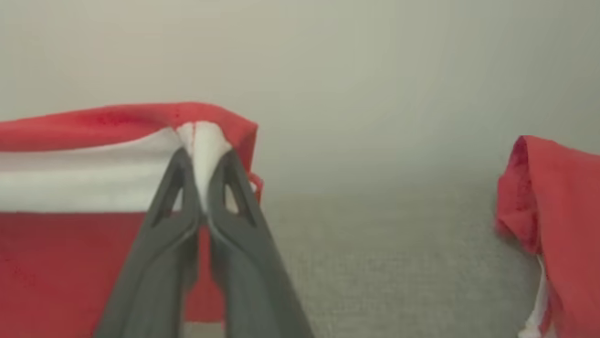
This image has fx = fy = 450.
**When you look at this photo, can you tell me which of the two, the spot at (509, 322) or the spot at (83, 15), is positioned farther away from the camera that took it? Answer in a sentence.**
Of the spot at (509, 322) and the spot at (83, 15), the one sitting further away is the spot at (83, 15).

**How far into the scene is the spot at (324, 142), counting from the camera? Round it. Tell me briefly.**
The camera is separated from the spot at (324, 142) by 19in.

**Along the viewing direction, how far away is the spot at (272, 90)? Round it. Tell me briefly.**
The camera is separated from the spot at (272, 90) by 17in.

**Any idea how far the spot at (272, 90) is from the spot at (538, 68)? Round it. Answer in a sentence.**
Going straight from the spot at (272, 90) to the spot at (538, 68) covers 10in.

**From the camera, how far is the spot at (538, 68)? Round it. Tell me briefly.**
The camera depth at the spot at (538, 68) is 17in.

**What is the depth value of the spot at (566, 58)? Round it. Tell me briefly.**
The spot at (566, 58) appears at a camera distance of 17in.

